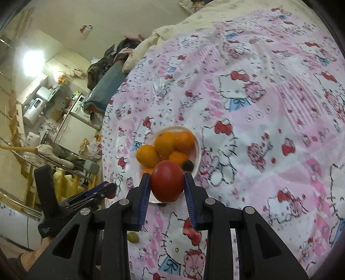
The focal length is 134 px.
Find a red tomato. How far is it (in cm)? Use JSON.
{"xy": [167, 181], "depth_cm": 10.7}
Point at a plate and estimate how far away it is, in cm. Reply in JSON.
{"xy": [197, 148], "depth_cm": 27.2}
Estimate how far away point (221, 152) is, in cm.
23.6
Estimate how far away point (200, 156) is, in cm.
25.2
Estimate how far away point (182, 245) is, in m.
0.194
